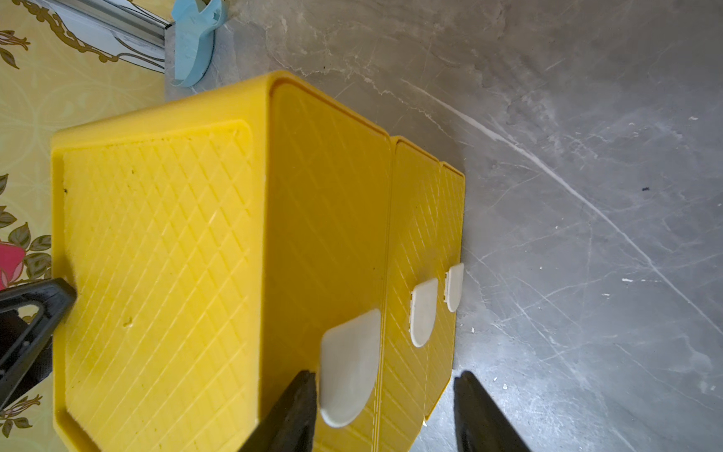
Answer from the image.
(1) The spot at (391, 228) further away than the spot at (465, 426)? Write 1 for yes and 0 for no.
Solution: 1
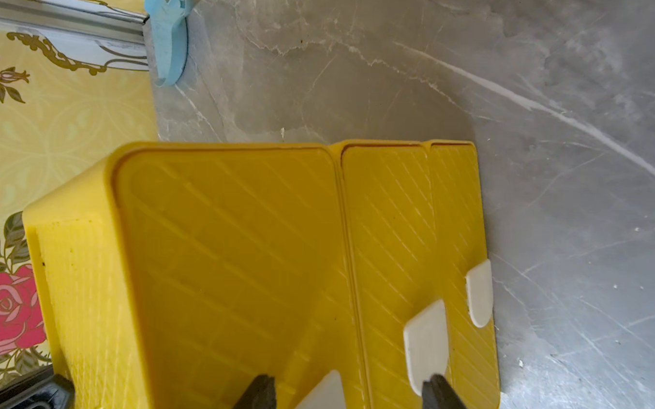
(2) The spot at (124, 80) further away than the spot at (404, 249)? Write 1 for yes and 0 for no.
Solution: 1
